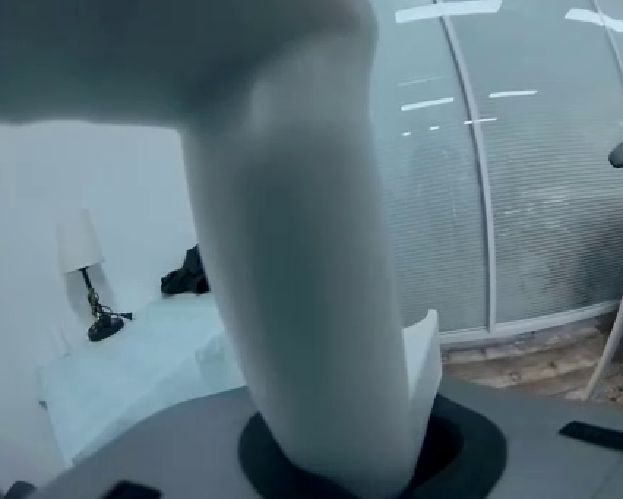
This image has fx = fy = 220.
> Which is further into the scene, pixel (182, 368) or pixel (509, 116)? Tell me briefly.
Comparing pixel (509, 116) and pixel (182, 368), the more distant object is pixel (509, 116).
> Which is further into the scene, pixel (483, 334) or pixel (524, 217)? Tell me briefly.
Comparing pixel (524, 217) and pixel (483, 334), the more distant object is pixel (483, 334).
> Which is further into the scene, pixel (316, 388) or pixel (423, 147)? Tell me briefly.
Comparing pixel (423, 147) and pixel (316, 388), the more distant object is pixel (423, 147).
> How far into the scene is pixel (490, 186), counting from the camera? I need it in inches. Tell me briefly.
From the viewpoint of this photo, pixel (490, 186) is 32.4 in away.
